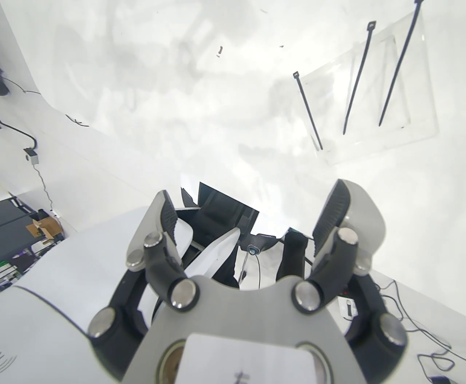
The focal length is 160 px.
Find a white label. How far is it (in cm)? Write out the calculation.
Position in the image: (211, 359)
Endpoints: (181, 358), (313, 358)
Apparent size = 313 - 181 = 132 px
Real size ≈ 3.8 cm
Distance from the camera = focal length × real size / apparent size = 160 × 3.8 / 132 = 4.6 cm
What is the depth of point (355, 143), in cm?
18.8
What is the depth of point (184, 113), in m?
0.258
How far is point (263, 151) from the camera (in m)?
0.236
